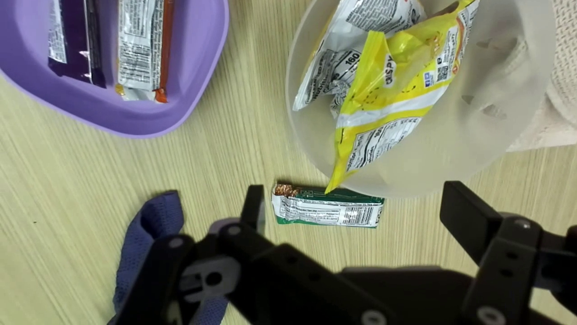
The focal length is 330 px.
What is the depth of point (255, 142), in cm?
35.4
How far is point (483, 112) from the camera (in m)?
0.314
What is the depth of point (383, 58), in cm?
18.4
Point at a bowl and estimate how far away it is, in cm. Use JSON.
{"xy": [451, 144], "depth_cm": 32.8}
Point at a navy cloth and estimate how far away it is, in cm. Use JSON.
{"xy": [148, 220], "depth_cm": 37.4}
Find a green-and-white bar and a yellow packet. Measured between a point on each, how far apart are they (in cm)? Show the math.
Green-and-white bar: at (329, 208), depth ~ 36.9 cm
Yellow packet: at (396, 104), depth ~ 22.5 cm
Offset in the image plane ~ 9.8 cm
Depth offset = 36.9 - 22.5 = 14.4 cm
Total distance = sqrt(offset in the image plane**2 + depth offset**2) = sqrt(9.8**2 + 14.4**2) = 17.4 cm
